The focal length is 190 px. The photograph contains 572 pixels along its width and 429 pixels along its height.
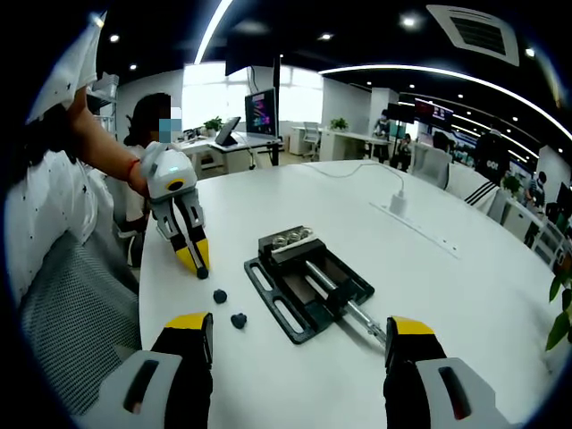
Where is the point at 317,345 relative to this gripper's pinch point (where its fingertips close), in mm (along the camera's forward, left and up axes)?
(57, -23, -71)

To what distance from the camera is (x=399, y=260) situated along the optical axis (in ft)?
1.00

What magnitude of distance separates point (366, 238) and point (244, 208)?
0.29m

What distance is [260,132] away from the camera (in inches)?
33.38

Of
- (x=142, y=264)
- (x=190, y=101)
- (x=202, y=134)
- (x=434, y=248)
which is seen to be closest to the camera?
(x=142, y=264)

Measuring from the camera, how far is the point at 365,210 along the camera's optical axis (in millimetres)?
471

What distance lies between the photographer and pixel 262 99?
736 millimetres

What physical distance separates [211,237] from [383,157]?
154.44 inches

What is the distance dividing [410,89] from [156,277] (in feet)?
18.88

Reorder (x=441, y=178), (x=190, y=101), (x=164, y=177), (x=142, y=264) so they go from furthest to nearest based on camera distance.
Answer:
(x=190, y=101) → (x=441, y=178) → (x=142, y=264) → (x=164, y=177)

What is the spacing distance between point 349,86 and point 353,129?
4.610 feet

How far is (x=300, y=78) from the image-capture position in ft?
12.23

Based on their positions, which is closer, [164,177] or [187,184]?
[164,177]

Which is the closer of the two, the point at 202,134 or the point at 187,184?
the point at 187,184

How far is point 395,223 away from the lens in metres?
0.42

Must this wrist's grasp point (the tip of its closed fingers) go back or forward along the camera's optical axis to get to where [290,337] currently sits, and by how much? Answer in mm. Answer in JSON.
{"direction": "forward", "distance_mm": 61}

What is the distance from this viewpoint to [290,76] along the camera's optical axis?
11.823 ft

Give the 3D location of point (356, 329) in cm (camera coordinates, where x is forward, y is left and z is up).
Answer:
(19.8, -7.6, -12.5)

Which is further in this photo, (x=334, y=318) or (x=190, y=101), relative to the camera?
(x=190, y=101)

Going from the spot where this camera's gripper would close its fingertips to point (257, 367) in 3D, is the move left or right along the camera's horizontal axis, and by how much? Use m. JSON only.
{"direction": "left", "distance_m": 0.041}

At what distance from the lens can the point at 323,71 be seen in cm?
365.0

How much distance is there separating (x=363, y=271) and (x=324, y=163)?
0.72 meters

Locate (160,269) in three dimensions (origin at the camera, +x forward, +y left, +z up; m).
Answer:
(0.259, 0.226, -0.072)

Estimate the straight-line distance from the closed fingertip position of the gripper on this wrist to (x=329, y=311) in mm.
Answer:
89

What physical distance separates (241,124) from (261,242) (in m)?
4.33

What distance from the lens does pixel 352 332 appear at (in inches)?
7.68

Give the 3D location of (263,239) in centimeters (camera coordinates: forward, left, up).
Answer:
(27.5, 4.4, -1.9)
